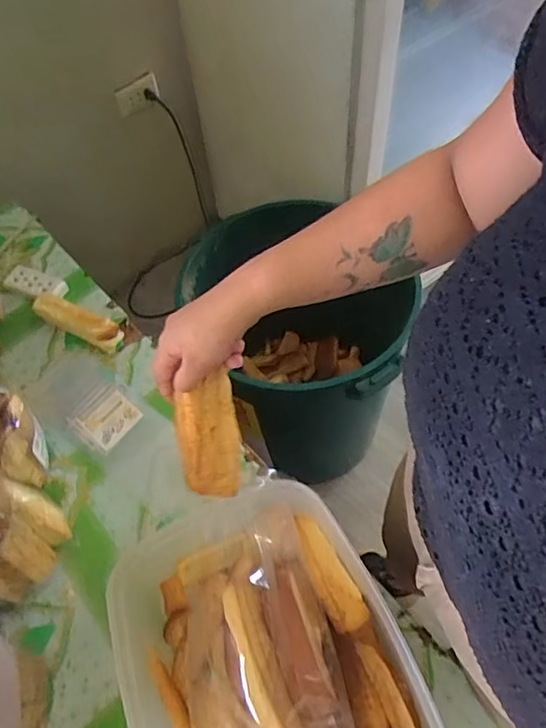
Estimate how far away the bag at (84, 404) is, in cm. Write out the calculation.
Edges: (47, 368), (122, 440)
Real size ≈ 15.1 cm
Apparent size = √((122 − 47)² + (440 − 368)²) = 104 px
Focal length ≈ 540 px
Depth = focal length × real size ÷ apparent size = 540 × 15.1 ÷ 104 = 78.4 cm
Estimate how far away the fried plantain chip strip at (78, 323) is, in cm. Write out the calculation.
Edges: (35, 298), (121, 342)
Real size ≈ 15.1 cm
Apparent size = √((121 − 35)² + (342 − 298)²) = 97 px
Depth = focal length × real size ÷ apparent size = 540 × 15.1 ÷ 97 = 84.1 cm
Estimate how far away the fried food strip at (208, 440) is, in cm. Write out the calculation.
Edges: (209, 376), (231, 496)
Real size ≈ 11.2 cm
Apparent size = √((231 − 209)² + (496 − 376)²) = 122 px
Depth = focal length × real size ÷ apparent size = 540 × 11.2 ÷ 122 = 49.6 cm
